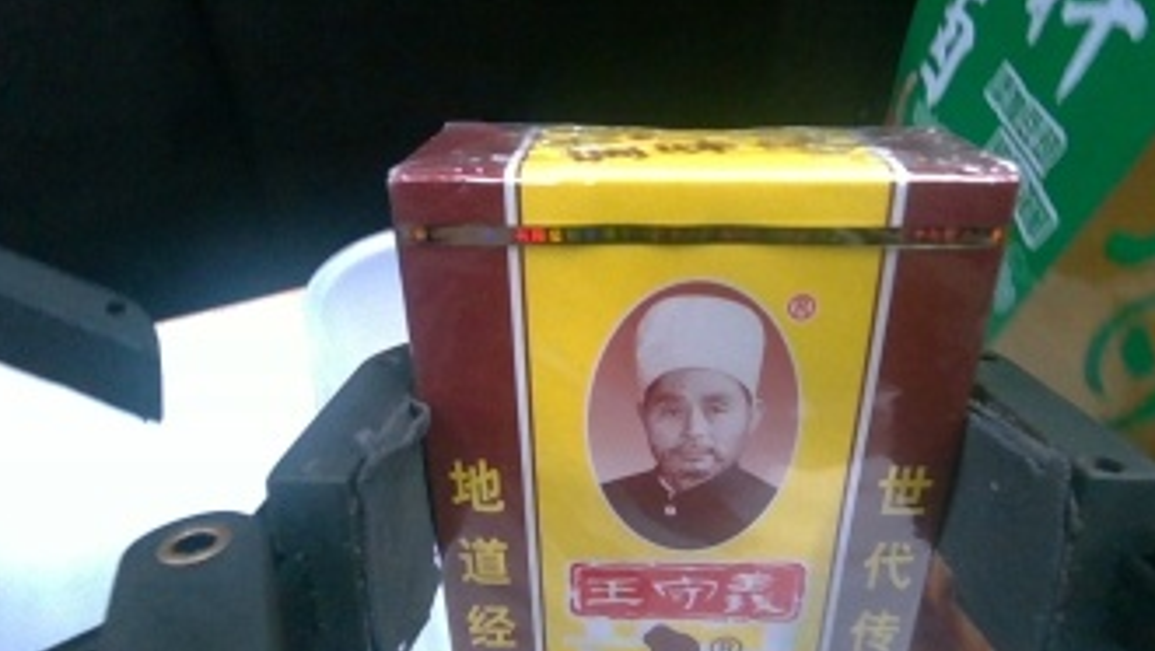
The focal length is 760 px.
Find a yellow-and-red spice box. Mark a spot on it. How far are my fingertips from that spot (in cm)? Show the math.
Where the fingertips would meet: at (670, 404), depth ~ 11.2 cm
Yellow-and-red spice box: at (698, 295), depth ~ 7.5 cm
Ahead = object depth - fingertip depth = 7.5 - 11.2 = -3.7 cm
Right of the fingertips ~ 0.0 cm
Down from the fingertips ~ -1.3 cm
Total distance = sqrt(ahead**2 + right**2 + down**2) = sqrt((-3.7)**2 + 0.0**2 + (-1.3)**2) = 3.9 cm
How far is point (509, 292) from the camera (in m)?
0.075
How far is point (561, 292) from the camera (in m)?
0.074
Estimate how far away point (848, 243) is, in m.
0.072
